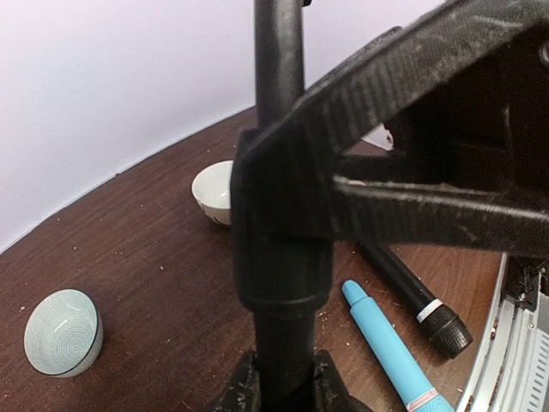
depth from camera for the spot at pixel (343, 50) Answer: About 61.5 centimetres.
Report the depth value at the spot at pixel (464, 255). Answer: About 39.8 centimetres.
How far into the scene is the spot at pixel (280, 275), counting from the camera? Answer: About 5.7 centimetres.
